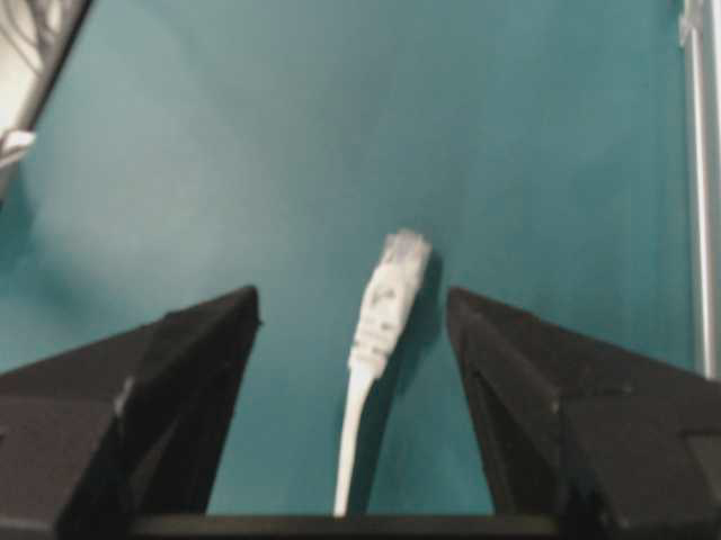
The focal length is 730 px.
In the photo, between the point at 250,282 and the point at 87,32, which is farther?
the point at 87,32

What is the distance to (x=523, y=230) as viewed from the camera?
0.643ft

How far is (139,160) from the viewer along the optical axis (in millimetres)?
222

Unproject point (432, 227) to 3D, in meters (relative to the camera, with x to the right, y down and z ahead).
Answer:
(0.021, -0.014, 0.200)

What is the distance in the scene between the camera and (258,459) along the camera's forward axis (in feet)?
0.624

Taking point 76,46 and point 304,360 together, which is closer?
point 304,360

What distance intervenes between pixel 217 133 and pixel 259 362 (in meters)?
0.072

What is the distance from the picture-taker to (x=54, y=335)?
0.209m

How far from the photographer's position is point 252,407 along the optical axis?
195mm

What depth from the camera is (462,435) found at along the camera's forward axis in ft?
0.603

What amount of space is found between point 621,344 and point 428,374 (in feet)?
0.160

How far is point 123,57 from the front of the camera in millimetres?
235

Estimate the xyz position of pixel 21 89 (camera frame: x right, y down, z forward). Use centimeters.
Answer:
(-10.8, -6.2, 23.6)

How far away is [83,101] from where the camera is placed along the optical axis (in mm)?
232

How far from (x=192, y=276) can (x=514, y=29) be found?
4.63 inches

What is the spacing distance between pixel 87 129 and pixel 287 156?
0.219 feet

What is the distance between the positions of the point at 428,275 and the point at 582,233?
0.138 feet

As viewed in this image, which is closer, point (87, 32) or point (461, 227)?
point (461, 227)

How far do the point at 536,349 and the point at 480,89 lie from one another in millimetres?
126

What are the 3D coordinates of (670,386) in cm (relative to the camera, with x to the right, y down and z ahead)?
(3.8, 1.3, 8.8)

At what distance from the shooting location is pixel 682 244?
18.8 cm
